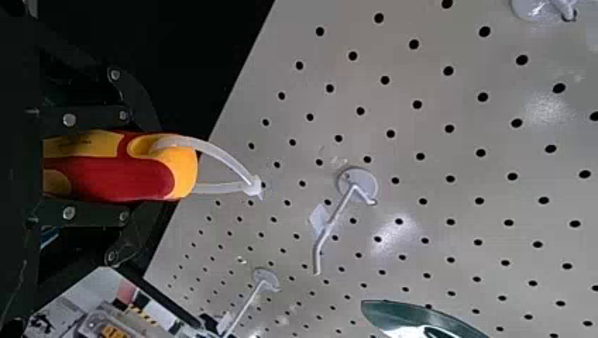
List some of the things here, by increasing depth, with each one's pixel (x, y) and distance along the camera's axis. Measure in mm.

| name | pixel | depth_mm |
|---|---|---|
| white pegboard | [477, 123] | 212 |
| metal pegboard hook | [358, 185] | 260 |
| metal pegboard hook | [265, 279] | 358 |

